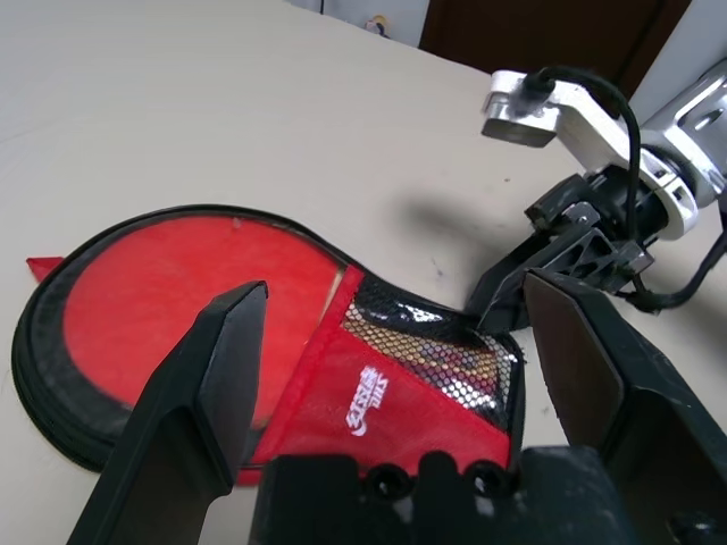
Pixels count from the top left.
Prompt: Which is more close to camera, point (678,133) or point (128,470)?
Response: point (128,470)

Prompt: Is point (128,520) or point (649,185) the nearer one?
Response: point (128,520)

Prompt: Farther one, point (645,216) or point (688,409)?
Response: point (645,216)

